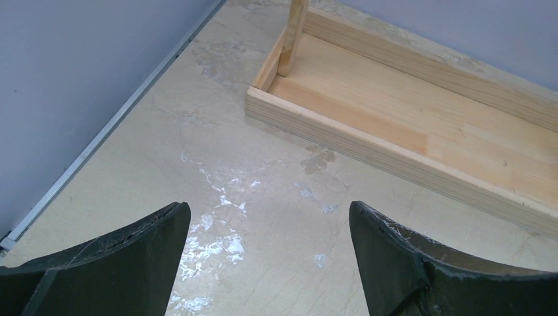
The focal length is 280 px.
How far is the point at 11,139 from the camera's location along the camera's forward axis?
31.7cm

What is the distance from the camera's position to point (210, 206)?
0.374m

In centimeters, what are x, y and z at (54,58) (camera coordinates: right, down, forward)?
(-26.7, -11.9, 32.7)

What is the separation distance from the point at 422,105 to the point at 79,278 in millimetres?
543

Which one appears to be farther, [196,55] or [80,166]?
[196,55]

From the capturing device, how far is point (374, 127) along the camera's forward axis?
1.529 feet

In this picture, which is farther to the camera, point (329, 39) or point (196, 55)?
point (329, 39)

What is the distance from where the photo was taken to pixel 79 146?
0.407m

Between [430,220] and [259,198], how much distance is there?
25.0cm

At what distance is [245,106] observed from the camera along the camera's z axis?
0.429 m

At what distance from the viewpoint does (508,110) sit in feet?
1.706

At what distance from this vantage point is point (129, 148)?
393 millimetres

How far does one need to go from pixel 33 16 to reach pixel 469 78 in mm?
628

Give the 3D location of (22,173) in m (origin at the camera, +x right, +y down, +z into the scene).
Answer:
(-0.319, 0.015, 0.343)

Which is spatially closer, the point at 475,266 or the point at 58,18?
the point at 475,266

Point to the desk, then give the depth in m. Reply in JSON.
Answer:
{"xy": [197, 131], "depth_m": 0.419}

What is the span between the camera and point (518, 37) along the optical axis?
539 millimetres

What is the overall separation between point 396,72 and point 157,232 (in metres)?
0.533
